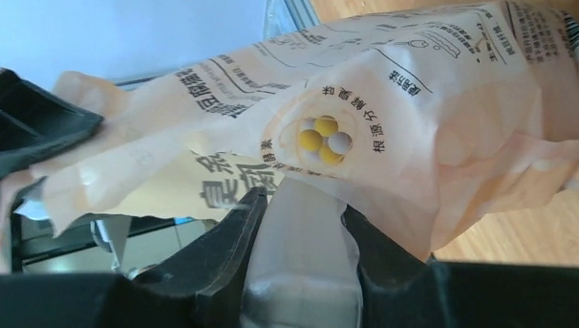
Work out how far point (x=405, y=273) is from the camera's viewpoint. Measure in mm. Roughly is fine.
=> Looking through the camera, point (x=405, y=273) is about 74 millimetres away.
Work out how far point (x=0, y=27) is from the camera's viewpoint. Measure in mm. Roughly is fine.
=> Looking through the camera, point (x=0, y=27) is about 634 millimetres away.
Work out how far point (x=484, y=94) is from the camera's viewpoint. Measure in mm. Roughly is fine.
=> Looking through the camera, point (x=484, y=94) is about 150 millimetres away.
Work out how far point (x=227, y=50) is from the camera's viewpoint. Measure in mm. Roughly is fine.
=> Looking through the camera, point (x=227, y=50) is about 841 millimetres away.
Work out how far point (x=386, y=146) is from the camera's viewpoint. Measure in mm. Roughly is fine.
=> Looking through the camera, point (x=386, y=146) is about 130 millimetres away.
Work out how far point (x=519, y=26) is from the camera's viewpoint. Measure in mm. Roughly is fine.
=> Looking through the camera, point (x=519, y=26) is about 189 millimetres away.
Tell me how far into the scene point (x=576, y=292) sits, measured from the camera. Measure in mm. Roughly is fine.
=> The z-distance from the camera to point (x=576, y=292) is 33 millimetres.
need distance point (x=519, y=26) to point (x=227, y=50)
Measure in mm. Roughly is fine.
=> The real-world distance between point (x=519, y=26) and point (x=227, y=50) is approximately 714 millimetres.
